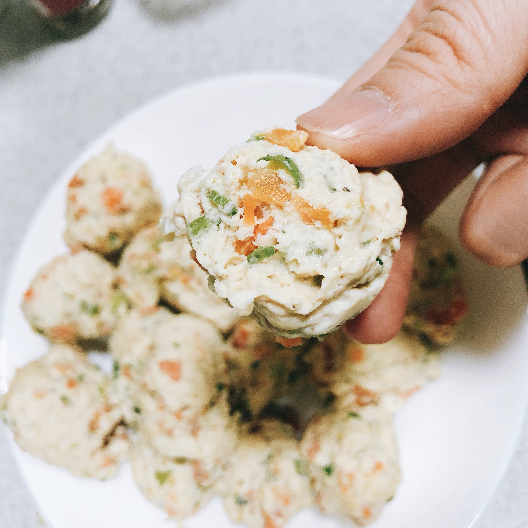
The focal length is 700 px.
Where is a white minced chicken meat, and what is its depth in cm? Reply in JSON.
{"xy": [291, 232], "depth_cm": 10.9}
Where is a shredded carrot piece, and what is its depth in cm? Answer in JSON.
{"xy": [286, 138], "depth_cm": 11.4}
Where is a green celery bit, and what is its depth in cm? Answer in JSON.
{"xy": [286, 167], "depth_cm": 11.0}
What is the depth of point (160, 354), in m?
0.159
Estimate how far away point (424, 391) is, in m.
0.165
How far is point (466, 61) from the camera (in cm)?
12.5
